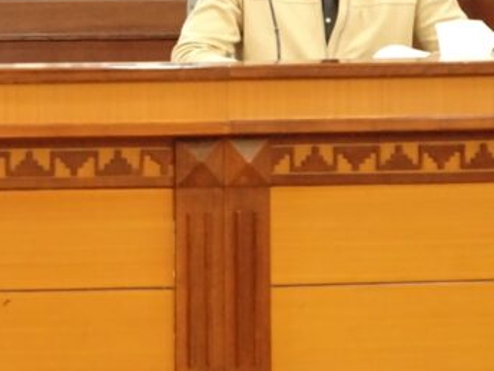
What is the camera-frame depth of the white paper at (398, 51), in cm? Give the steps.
Edge pixels: (373, 54), (431, 54)
Actual size parallel to the image plane ≈ 10.9 cm
Apparent size = 431 - 373 = 58 px
Focal length ≈ 3200 px
Distance from the camera = focal length × actual size / apparent size = 3200 × 10.9 / 58 = 601.4 cm
